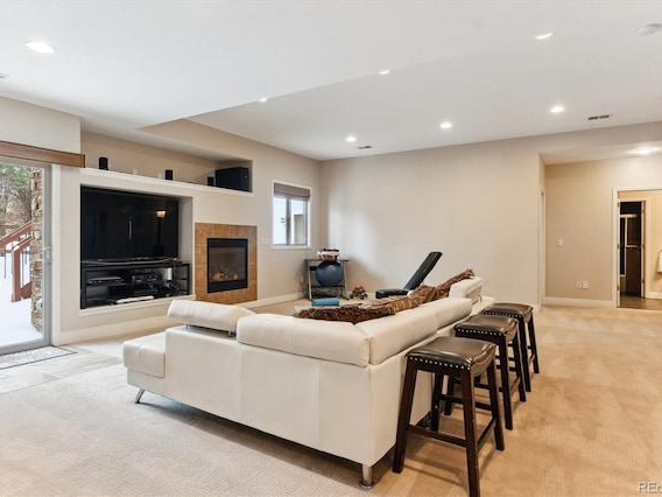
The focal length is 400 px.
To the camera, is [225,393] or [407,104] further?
[407,104]

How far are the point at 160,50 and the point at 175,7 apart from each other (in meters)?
0.64

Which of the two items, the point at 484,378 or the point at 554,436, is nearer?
the point at 554,436

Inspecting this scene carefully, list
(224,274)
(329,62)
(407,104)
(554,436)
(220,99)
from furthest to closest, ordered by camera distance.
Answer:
1. (224,274)
2. (407,104)
3. (220,99)
4. (329,62)
5. (554,436)

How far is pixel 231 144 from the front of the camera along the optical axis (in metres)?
6.42

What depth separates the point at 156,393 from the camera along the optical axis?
2671 mm

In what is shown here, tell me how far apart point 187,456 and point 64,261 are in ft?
11.1

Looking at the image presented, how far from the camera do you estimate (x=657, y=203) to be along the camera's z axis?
7628 millimetres

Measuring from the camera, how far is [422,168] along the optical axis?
727 centimetres

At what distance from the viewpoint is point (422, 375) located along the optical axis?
2229 millimetres

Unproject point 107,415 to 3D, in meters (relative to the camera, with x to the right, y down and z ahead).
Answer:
(-1.43, 1.08, 2.63)

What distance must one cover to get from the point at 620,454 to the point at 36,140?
552cm

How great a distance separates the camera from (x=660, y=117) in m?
5.27

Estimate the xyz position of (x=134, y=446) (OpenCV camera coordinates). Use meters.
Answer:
(-1.08, 1.08, 2.24)

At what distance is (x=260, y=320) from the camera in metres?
2.18

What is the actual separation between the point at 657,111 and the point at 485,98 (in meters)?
2.39

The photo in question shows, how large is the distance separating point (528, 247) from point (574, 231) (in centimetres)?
153

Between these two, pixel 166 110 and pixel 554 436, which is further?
pixel 166 110

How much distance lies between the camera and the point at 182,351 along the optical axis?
250 cm

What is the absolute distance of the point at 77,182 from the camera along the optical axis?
15.2 feet

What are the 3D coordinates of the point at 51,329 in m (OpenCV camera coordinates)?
(-3.02, 0.88, 4.44)

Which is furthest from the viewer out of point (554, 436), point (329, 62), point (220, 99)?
point (220, 99)

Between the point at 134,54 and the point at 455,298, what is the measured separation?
10.0 feet
